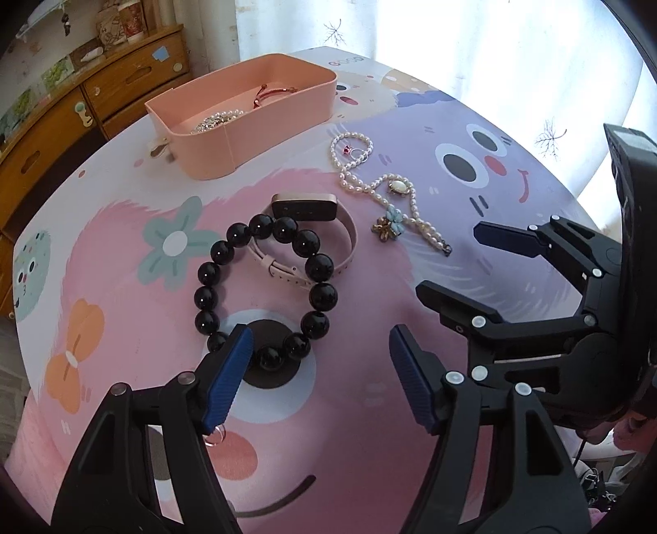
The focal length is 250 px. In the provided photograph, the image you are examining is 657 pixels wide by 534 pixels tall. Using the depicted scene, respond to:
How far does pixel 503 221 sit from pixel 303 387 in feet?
0.74

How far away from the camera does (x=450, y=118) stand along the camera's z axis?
0.904 ft

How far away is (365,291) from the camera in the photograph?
15.9 centimetres

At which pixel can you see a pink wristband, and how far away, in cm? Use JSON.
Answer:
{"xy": [350, 236], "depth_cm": 17.2}

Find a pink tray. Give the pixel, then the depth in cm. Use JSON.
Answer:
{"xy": [247, 119], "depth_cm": 17.0}

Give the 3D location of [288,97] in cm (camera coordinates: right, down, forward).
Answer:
(-2.9, -13.5, 18.1)

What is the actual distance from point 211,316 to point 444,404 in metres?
0.13

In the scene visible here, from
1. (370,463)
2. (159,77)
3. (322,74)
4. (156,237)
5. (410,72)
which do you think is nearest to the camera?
(370,463)

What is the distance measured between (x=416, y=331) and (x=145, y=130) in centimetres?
36.4

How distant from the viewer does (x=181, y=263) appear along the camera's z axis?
0.521ft

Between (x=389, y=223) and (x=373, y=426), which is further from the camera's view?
(x=389, y=223)

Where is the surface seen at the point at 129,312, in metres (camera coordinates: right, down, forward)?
(-0.138, 0.039, 0.139)

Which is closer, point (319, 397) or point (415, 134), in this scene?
point (319, 397)

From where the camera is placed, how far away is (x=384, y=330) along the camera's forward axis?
0.486 feet

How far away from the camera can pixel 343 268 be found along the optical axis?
0.531 feet

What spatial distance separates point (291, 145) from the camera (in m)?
0.22

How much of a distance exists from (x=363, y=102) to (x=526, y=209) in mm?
231

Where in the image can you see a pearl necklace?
[382,185]

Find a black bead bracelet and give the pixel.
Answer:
[263, 288]

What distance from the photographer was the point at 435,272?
168mm

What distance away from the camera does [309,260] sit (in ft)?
0.44

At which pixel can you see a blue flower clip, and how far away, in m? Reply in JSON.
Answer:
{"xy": [391, 219], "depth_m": 0.168}
